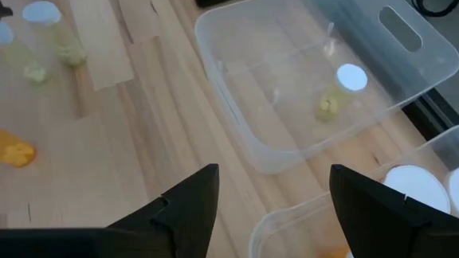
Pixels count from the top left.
am i left of the small bottle at [41, 13]
Nope.
In gripper-forward terms, how far away is the small bottle at [41, 13] from the tips in metres?
0.151 metres from the fingertips.
by how far is the small bottle at [41, 13] above or below the gripper axis in the wrist cam image
Give it in metres.
Looks like 0.073 metres up.
